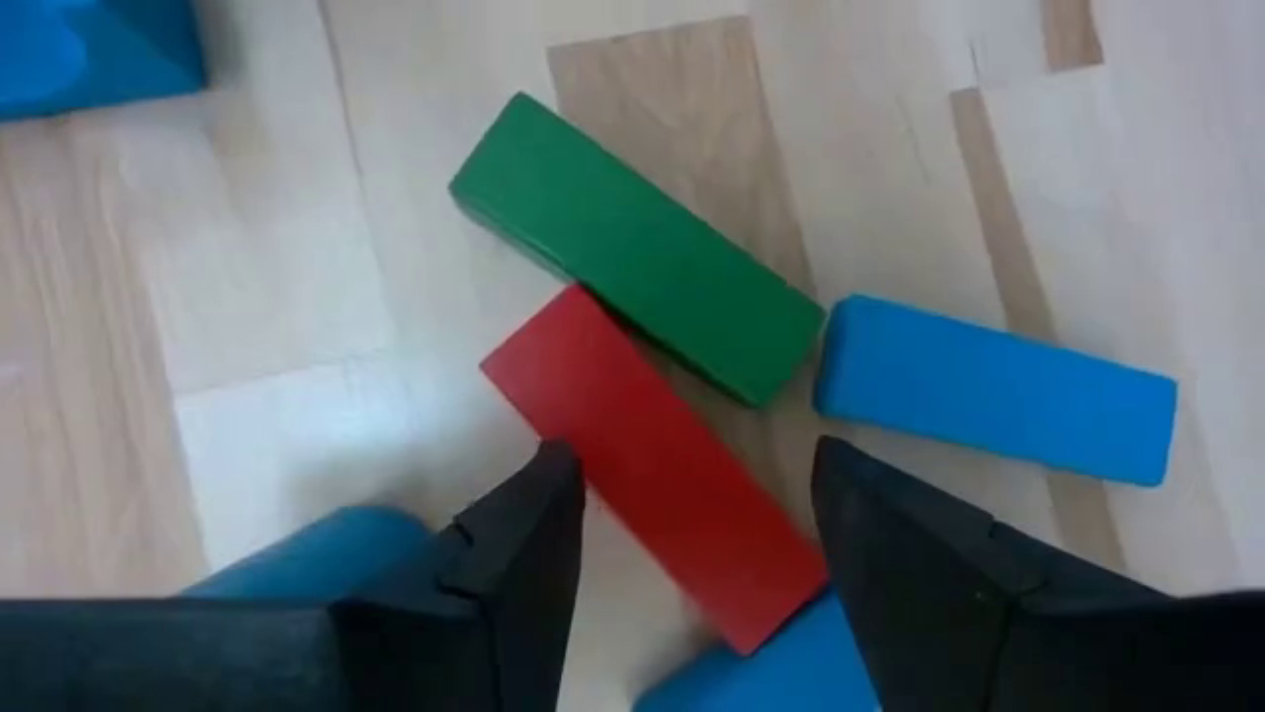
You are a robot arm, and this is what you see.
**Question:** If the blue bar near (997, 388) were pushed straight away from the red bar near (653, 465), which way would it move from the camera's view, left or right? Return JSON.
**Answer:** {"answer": "right"}

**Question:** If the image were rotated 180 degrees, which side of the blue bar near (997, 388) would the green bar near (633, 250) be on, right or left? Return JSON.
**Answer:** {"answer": "right"}

